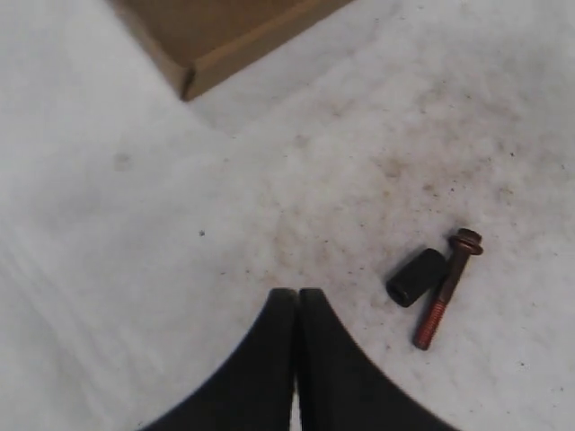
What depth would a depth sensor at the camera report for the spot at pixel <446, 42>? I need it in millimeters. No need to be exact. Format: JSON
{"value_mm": 304}

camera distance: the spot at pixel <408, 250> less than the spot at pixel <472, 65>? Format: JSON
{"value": true}

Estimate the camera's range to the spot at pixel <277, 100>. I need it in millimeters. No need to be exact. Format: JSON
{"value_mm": 257}

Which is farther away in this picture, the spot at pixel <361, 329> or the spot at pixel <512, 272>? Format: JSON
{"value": "spot at pixel <512, 272>"}

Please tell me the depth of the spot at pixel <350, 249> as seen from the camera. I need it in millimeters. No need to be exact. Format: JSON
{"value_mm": 249}

